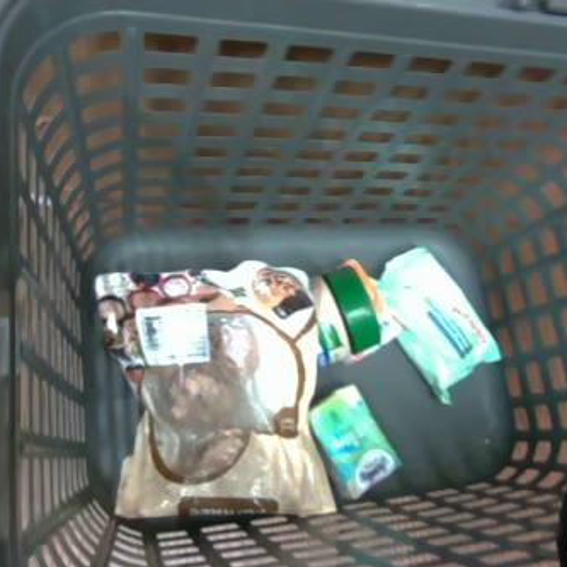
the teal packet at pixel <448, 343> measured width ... 0.075 meters
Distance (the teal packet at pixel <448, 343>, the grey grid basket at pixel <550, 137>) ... 0.179 meters
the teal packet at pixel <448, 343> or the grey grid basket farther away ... the teal packet
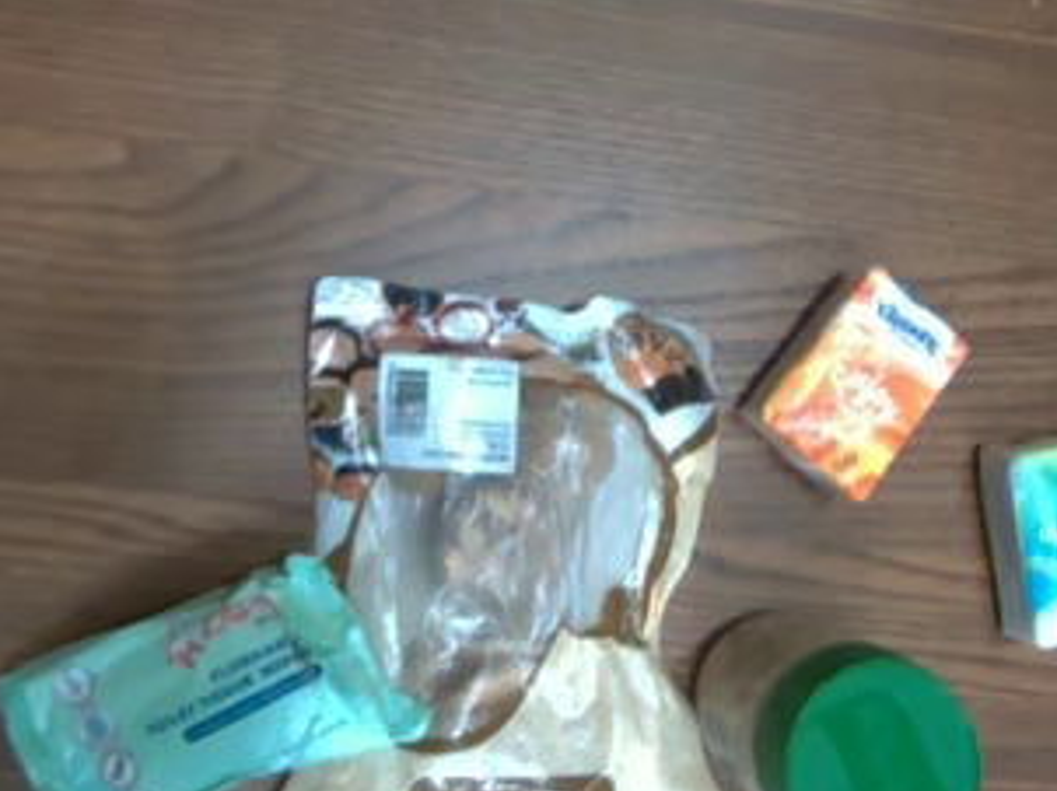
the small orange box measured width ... 0.075 meters
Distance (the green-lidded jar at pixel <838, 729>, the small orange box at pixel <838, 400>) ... 0.119 meters
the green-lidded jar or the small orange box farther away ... the small orange box
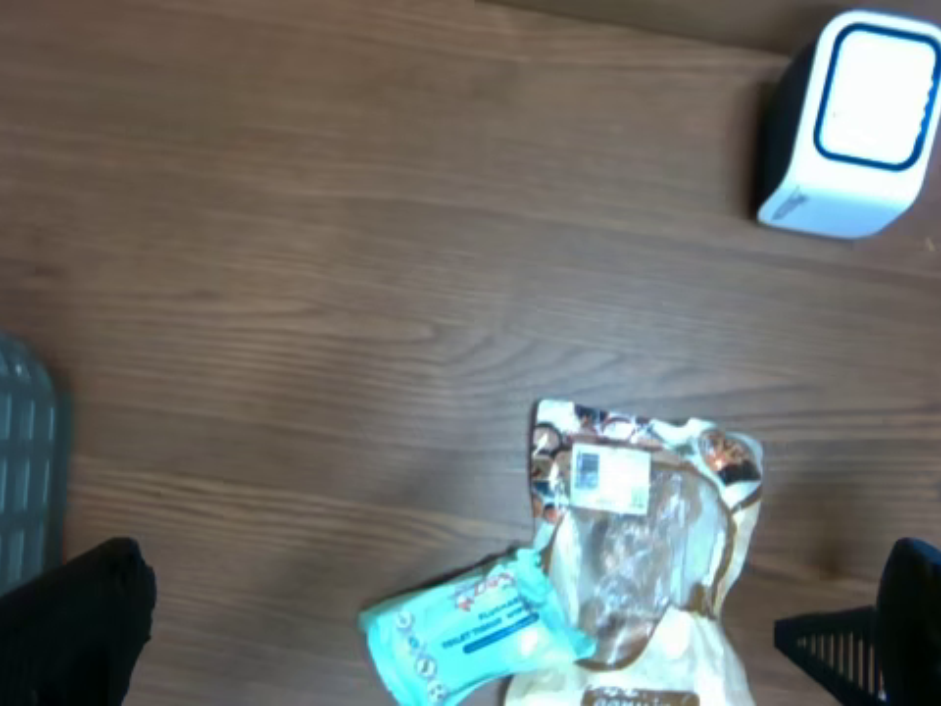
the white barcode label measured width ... 0.050 meters
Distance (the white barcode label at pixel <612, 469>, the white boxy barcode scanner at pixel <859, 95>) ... 0.285 meters
